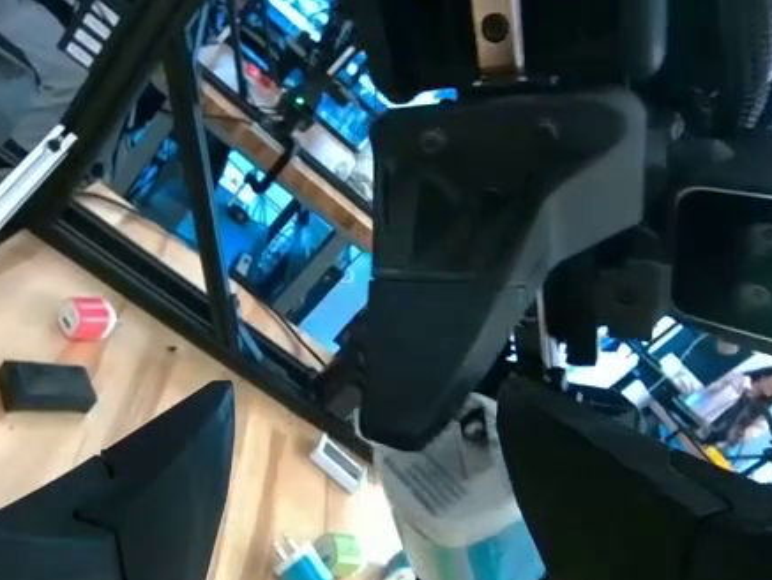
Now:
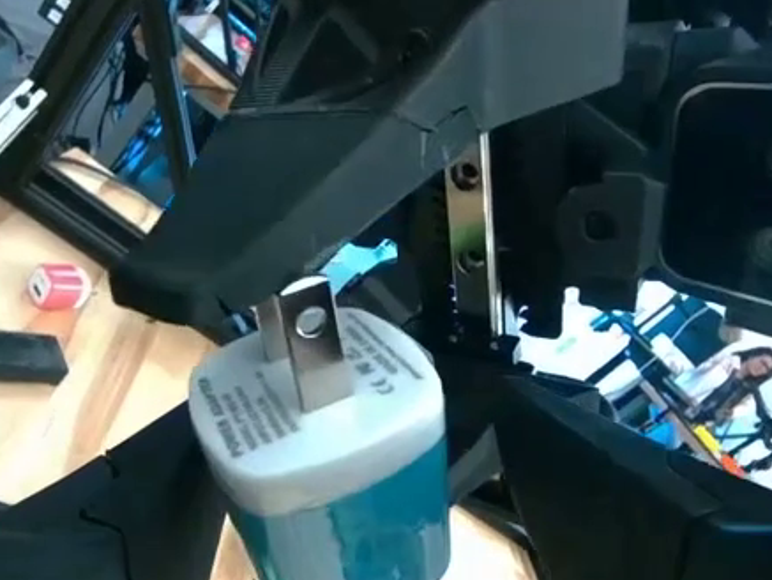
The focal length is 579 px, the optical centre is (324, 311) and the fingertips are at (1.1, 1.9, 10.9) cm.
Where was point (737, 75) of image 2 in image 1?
[716, 183]
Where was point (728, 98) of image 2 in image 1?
[711, 200]
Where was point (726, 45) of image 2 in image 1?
[708, 151]
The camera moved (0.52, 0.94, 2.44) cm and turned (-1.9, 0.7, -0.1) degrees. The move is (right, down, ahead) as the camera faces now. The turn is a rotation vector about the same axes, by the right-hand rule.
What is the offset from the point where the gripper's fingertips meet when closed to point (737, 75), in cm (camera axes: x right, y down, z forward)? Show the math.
Match in image 1: (716, 183)
Lens distortion: small
Without the rotation = (716, 183) rotated by (1.9, -0.7, 0.1) degrees = (709, 165)
Disparity in y = 165 - 75 = 90 px
Pixels from centre = 165 - 311 = -146 px
Depth = (focal length * move down - pixels from centre * move ahead) / disparity = (579 * 0.94 - (-146) * 2.44) / 90 = (544.26 - (-356.24)) / 90 = 900.5 / 90 = 10.0 cm
Right of the camera = (x - centre x) * depth / focal length = (737 - 324) * 10.0 / 579 = 7.1 cm
Down from the camera = (y - centre y) * depth / focal length = (75 - 311) * 10.0 / 579 = -4.1 cm
From the fingertips = (right, down, depth) - fingertips = (7.1, -4.1, 10.0) - (1.1, 1.9, 10.9) = (6.0, -6.0, -0.9) cm
Would closing now pinch that exact spot? no
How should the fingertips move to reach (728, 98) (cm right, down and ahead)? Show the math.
Match in image 1: (711, 200)
Lens distortion: small
Without the rotation = (711, 200) rotated by (1.9, -0.7, 0.1) degrees = (704, 182)
Disparity in y = 182 - 98 = 84 px
Pixels from centre = 182 - 311 = -129 px
Depth = (focal length * move down - pixels from centre * move ahead) / disparity = (579 * 0.94 - (-129) * 2.44) / 84 = (544.26 - (-314.76)) / 84 = 859.02 / 84 = 10.2 cm
Right of the camera = (x - centre x) * depth / focal length = (728 - 324) * 10.2 / 579 = 7.1 cm
Down from the camera = (y - centre y) * depth / focal length = (98 - 311) * 10.2 / 579 = -3.8 cm
From the fingertips = (right, down, depth) - fingertips = (7.1, -3.8, 10.2) - (1.1, 1.9, 10.9) = (6.0, -5.7, -0.7) cm
Would closing now pinch that exact spot? no
